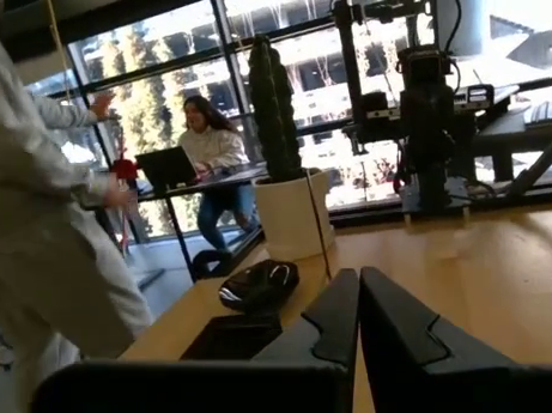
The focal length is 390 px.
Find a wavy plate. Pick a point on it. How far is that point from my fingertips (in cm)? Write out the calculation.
Where the fingertips would meet: pixel (359, 286), depth ≈ 11.0 cm
Wavy plate: pixel (256, 281), depth ≈ 44.4 cm
Ahead = object depth − fingertip depth = 44.4 − 11.0 = 33.4 cm
Right of the fingertips ≈ -8.6 cm
Down from the fingertips ≈ 5.3 cm
Distance = √(ahead² + right² + down²) = √(33.4² + (-8.6)² + 5.3²) = 34.9 cm
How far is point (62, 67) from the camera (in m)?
3.154
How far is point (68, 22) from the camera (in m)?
2.931
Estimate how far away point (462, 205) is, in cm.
72.7
